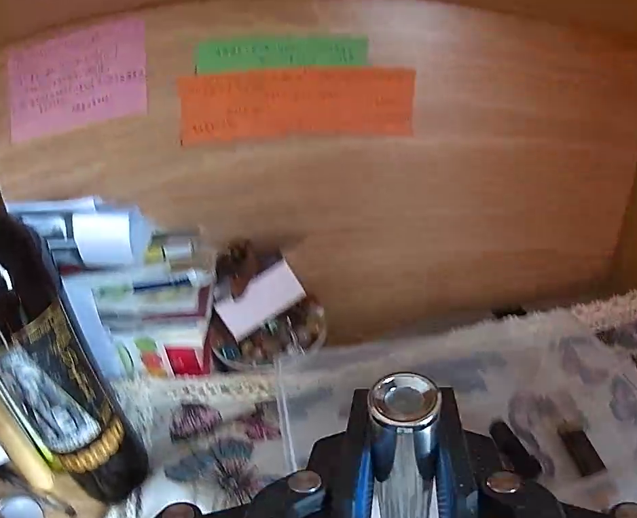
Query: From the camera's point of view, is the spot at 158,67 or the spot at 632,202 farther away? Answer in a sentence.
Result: Depth comparison of the spot at 632,202 and the spot at 158,67: the farther is the spot at 632,202.
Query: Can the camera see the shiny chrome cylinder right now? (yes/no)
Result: yes
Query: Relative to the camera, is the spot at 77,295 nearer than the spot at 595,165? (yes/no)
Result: yes
